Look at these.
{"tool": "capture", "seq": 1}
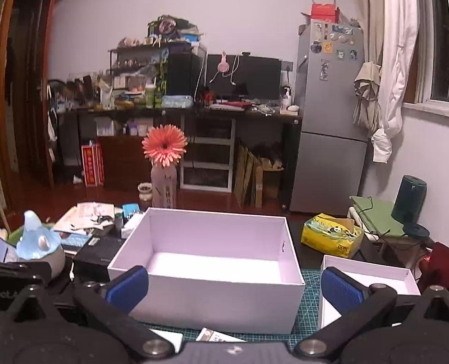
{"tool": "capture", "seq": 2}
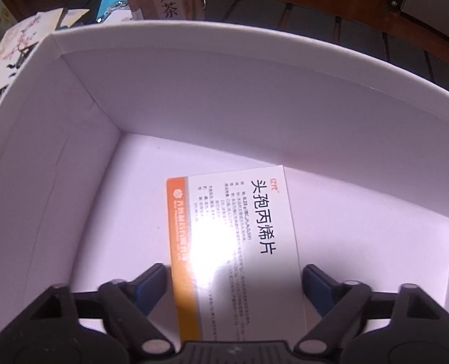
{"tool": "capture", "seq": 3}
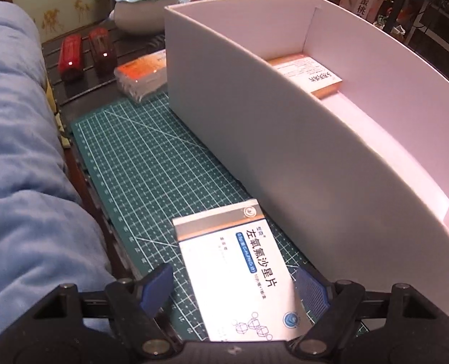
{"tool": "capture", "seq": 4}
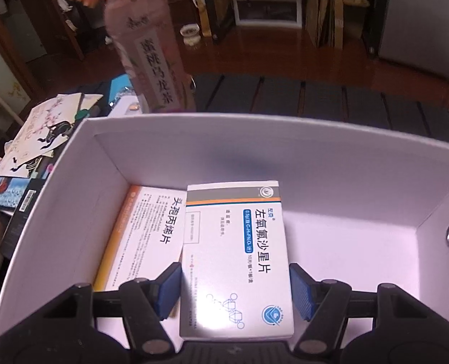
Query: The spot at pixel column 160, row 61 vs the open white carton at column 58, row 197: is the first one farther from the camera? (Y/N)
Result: Y
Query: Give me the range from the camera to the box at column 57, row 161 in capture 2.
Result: approx. 5.3 inches
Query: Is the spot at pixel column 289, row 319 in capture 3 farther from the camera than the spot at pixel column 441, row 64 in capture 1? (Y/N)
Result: N
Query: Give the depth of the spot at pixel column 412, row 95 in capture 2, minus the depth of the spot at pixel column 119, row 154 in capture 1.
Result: -78.7 inches
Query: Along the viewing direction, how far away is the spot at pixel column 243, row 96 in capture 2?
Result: approx. 4.7 inches
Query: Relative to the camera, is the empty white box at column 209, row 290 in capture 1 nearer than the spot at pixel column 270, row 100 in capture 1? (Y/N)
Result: Y
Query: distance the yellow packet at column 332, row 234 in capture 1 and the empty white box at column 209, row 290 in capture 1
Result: approx. 14.3 inches
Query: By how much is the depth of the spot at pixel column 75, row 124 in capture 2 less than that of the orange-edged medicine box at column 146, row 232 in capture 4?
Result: 3.0 inches
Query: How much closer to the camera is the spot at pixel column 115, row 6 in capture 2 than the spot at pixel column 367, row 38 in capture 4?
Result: 38.1 inches
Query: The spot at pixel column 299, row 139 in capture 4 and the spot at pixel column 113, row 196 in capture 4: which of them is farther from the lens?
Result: the spot at pixel column 113, row 196 in capture 4
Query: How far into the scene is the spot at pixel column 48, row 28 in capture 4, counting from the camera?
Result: approx. 71.9 inches
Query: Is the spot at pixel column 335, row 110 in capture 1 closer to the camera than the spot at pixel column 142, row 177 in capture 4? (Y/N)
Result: N
